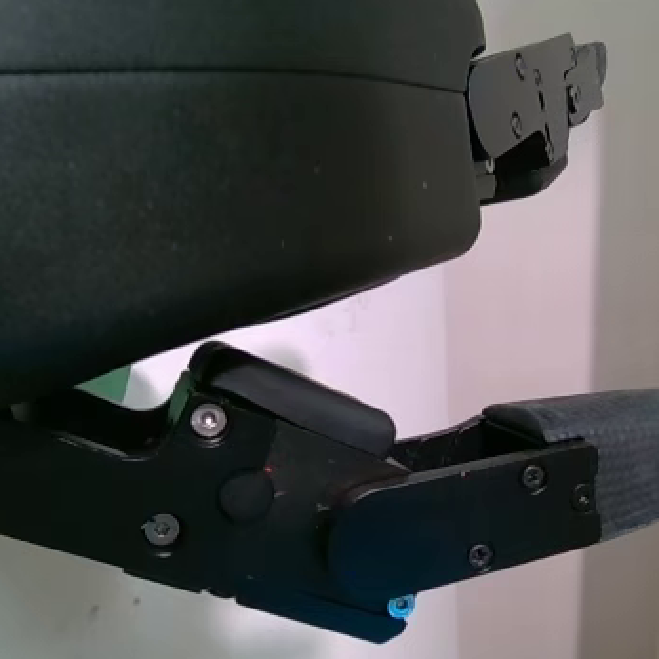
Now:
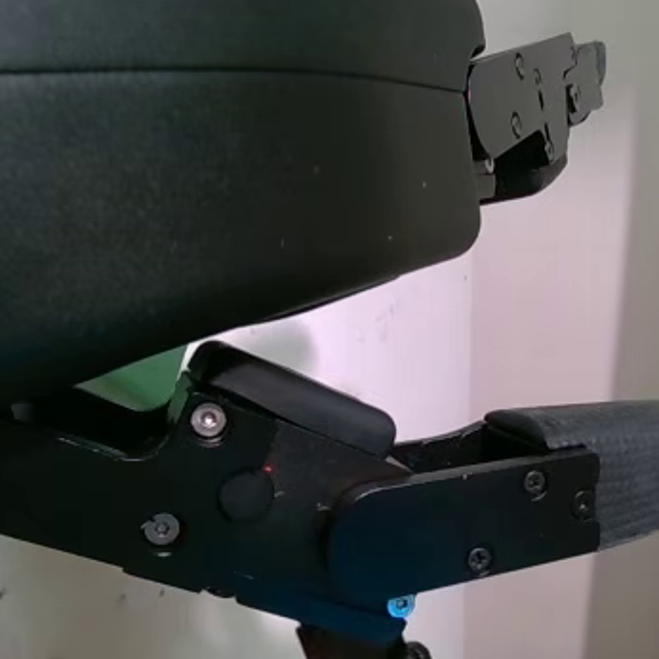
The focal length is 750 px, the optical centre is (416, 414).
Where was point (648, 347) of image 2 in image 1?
[622, 320]
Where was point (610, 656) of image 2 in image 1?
[603, 628]
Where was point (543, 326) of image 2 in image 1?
[516, 305]
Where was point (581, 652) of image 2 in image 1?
[575, 626]
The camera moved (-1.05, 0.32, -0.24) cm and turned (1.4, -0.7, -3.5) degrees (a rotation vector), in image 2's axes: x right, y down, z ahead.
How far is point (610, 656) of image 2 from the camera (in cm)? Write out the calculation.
Match in image 1: (603, 628)
Lens distortion: small
Without the rotation = (603, 628) rotated by (-1.4, 0.7, 3.5) degrees = (600, 660)
Disparity in x = 600 - 610 = -10 px
Pixels from centre = 600 - 416 = 184 px
Depth = (focal length * move right - pixels from centre * move ahead) / disparity = (750 * (-1.05) - 184 * (-0.24)) / (-10) = (-787.5 - (-44.16)) / (-10) = -743.34 / (-10) = 74.3 cm
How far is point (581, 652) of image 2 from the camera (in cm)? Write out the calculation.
Match in image 1: (575, 626)
Lens distortion: small
Without the rotation = (575, 626) rotated by (-1.4, 0.7, 3.5) degrees = (572, 656)
Disparity in x = 572 - 581 = -9 px, too small to triangulate
Depth ~ 76.0 cm
